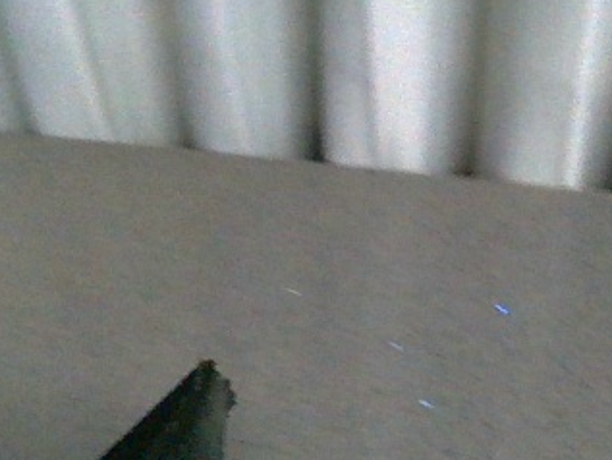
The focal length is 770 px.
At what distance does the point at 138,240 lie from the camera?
626 millimetres

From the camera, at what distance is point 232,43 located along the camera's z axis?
0.614 m

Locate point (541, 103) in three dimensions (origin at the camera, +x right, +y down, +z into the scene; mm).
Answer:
(184, -99, 590)

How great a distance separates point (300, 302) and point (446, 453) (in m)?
0.164

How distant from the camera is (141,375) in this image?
0.497 meters

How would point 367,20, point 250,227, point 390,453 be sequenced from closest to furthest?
point 390,453
point 367,20
point 250,227

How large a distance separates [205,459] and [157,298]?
491mm

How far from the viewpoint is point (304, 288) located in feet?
1.847

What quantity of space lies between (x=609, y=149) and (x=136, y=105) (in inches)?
16.30

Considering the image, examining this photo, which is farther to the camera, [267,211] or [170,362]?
[267,211]

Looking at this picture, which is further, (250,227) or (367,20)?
(250,227)

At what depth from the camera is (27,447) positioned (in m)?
0.453

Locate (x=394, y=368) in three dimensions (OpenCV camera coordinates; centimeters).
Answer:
(5.7, 8.8, 49.1)

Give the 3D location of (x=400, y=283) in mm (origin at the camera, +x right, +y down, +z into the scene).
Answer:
(70, 39, 564)

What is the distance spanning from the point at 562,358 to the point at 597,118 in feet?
0.723

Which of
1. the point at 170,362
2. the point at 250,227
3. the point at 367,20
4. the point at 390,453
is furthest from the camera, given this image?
the point at 250,227

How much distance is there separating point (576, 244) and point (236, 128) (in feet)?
0.976

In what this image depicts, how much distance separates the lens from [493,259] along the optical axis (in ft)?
1.913

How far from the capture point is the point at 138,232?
0.634 meters

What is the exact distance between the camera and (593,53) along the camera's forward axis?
1.833ft

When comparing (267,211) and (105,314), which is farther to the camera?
(267,211)

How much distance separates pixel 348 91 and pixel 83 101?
0.794 ft

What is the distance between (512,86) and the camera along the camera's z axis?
592mm
